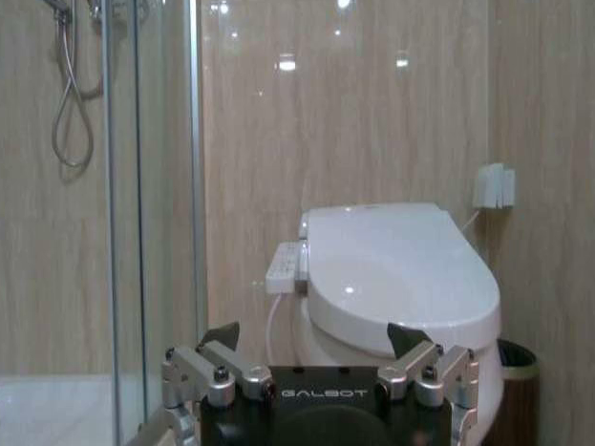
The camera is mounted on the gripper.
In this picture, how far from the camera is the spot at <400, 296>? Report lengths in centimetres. about 50 centimetres
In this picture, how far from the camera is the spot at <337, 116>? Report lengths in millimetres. about 1118 millimetres
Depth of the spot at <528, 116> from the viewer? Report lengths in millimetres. about 891 millimetres
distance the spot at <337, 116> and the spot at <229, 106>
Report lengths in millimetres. about 393 millimetres
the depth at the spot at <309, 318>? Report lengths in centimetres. about 60 centimetres
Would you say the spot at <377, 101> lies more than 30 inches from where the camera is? yes
